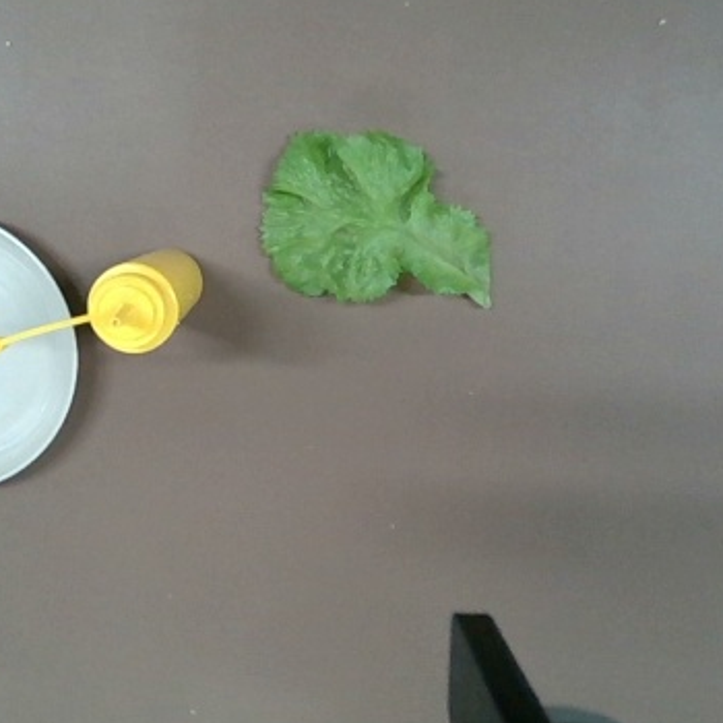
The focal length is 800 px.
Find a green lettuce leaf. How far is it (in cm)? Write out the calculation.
Pixel: (356, 222)
Edge pixels: (263, 212), (478, 221)
Size in pixels = √((478 - 263)² + (221 - 212)²) = 215 px
True size ≈ 14.4 cm
Depth = focal length · true size / size in pixels = 800 · 14.4 / 215 = 53.6 cm
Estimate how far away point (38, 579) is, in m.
0.597
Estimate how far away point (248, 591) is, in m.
0.592
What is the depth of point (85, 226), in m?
0.552
